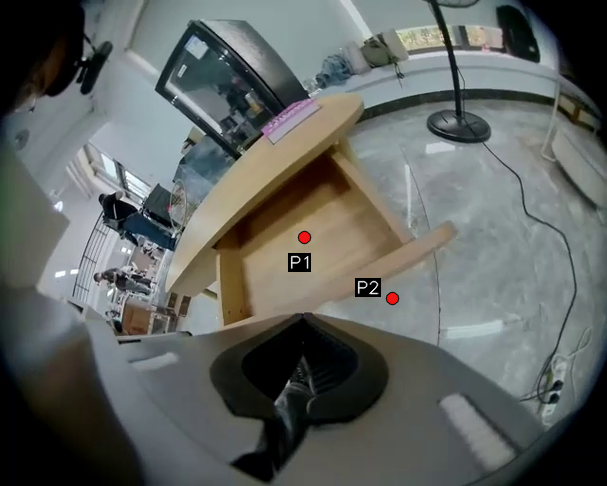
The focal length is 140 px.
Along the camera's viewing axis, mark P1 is 27.7 centimetres out.
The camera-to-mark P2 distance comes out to 40.6 centimetres.
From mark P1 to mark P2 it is 36.8 centimetres.
